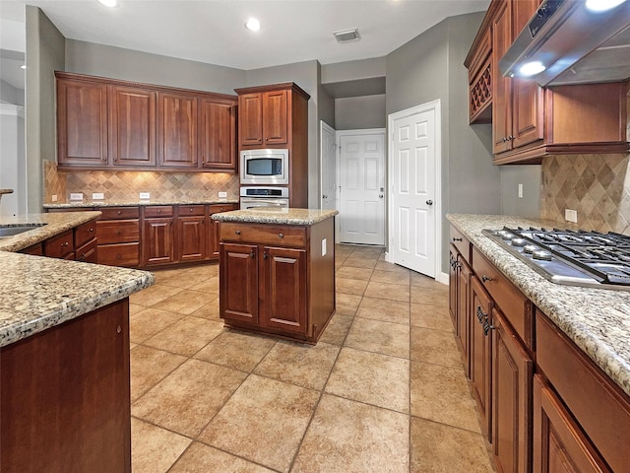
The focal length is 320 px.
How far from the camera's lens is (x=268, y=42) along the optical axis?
4.24 meters

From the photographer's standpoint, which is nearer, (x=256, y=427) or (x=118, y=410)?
(x=118, y=410)

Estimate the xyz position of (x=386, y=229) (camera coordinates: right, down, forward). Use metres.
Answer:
(1.11, -0.11, 5.00)

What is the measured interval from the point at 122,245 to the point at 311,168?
2.80 m

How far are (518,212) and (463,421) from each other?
2.14 metres

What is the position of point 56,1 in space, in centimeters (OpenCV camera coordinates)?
(-267, -243, 333)

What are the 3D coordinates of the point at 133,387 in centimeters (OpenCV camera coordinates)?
(-101, 84, 180)

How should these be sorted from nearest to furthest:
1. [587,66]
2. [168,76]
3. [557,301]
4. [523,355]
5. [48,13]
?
1. [557,301]
2. [523,355]
3. [587,66]
4. [48,13]
5. [168,76]

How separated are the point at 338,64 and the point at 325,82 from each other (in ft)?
1.02

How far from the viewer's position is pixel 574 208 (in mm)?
1925

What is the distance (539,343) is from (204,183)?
4968mm

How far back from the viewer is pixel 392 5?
3.35 metres

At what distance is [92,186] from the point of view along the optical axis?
4367 mm

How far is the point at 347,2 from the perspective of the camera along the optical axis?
131 inches

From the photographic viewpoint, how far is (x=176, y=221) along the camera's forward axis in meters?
4.36

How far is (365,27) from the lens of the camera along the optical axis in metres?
3.81

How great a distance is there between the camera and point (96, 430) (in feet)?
2.42

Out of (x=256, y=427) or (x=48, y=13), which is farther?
(x=48, y=13)

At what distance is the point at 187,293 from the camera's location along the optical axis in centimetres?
345

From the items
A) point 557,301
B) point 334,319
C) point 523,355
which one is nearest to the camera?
point 557,301

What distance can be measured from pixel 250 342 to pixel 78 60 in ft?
14.3

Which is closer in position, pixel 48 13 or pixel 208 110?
pixel 48 13

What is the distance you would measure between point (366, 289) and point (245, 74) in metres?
3.93
